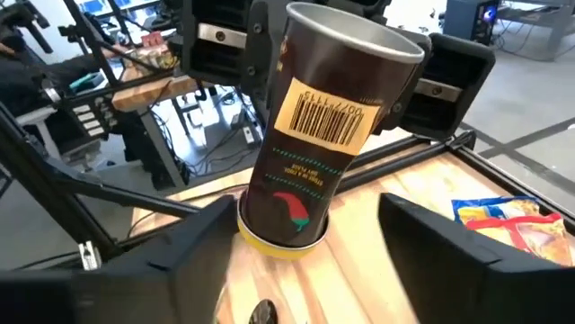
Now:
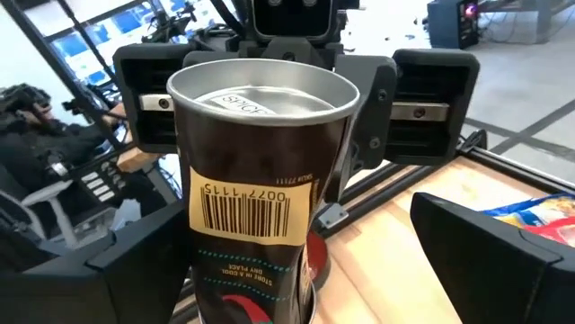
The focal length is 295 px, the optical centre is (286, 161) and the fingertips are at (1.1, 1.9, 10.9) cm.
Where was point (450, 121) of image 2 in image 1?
[459, 104]
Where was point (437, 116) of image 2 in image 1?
[450, 97]
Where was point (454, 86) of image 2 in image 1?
[469, 75]
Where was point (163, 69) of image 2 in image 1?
[225, 5]
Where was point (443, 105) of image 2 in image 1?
[457, 89]
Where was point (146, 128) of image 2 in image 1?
[197, 56]
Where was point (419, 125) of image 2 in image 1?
[432, 102]
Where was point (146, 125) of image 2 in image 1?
[197, 54]
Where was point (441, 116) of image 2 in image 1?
[453, 98]
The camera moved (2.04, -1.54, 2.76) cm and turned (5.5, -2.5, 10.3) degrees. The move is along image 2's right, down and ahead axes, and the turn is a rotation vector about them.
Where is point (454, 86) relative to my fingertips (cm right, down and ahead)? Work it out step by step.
In image 1: (469, 75)
Lens distortion: small, but the shift is too small to rely on once the turn is undone
Estimated depth: about 14.5 cm
Right of the camera = (x - centre x) * depth / focal length = (454 - 286) * 14.5 / 295 = 8.3 cm
Down from the camera = (y - centre y) * depth / focal length = (86 - 161) * 14.5 / 295 = -3.7 cm
From the fingertips = (right, down, depth) - fingertips = (8.3, -3.7, 14.5) - (1.1, 1.9, 10.9) = (7.2, -5.6, 3.6) cm
Between the fingers? no
